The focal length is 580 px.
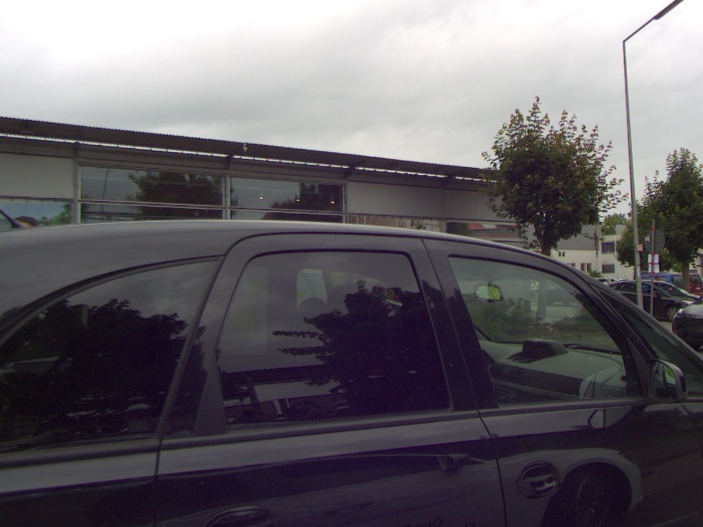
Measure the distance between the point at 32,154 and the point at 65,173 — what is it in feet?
2.63

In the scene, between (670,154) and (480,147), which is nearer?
(480,147)

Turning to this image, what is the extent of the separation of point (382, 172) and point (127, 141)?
771cm

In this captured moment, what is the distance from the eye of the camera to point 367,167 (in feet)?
59.6

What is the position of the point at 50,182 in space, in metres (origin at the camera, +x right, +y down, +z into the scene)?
(-7.28, -1.89, 14.28)

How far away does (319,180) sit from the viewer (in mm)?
20463

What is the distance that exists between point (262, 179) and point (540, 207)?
9291mm

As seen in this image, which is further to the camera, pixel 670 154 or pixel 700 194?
pixel 670 154

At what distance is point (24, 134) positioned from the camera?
13795 mm

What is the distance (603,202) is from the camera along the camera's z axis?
17611 mm

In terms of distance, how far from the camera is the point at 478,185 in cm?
1826

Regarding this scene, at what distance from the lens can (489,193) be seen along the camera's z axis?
18.1m

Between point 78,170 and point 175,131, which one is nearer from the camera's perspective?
point 175,131

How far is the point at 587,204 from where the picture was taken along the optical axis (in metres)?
18.0

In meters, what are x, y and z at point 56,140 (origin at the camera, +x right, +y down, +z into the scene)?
(-7.16, -2.88, 14.30)

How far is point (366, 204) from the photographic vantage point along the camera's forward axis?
1844 cm

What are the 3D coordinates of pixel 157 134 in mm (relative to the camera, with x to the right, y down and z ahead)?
(-4968, -3182, 14990)

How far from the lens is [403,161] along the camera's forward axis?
59.0 ft

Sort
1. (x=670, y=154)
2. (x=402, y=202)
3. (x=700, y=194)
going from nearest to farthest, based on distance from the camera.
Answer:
(x=402, y=202) < (x=700, y=194) < (x=670, y=154)

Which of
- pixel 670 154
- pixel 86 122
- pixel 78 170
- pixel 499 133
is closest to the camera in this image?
pixel 86 122

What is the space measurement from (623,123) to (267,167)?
10.5 meters

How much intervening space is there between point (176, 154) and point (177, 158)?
108 mm

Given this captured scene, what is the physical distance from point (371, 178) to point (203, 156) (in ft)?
17.4
